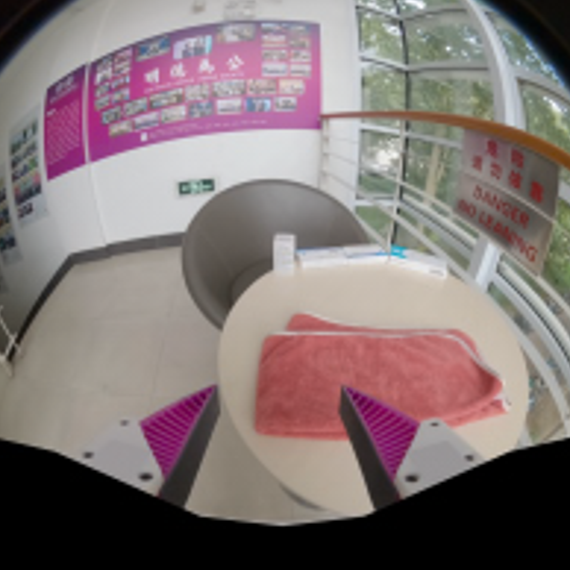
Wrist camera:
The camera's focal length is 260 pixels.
The scene depth at the spot at (336,192) is 2.36 metres.
Going straight from the spot at (180,392) to the spot at (483,213) covers 1.42 metres.
The real-world distance between the spot at (442,333) and the spot at (157,254) is approximately 2.46 metres.
The spot at (74,307) sits 1.60 metres from the camera.
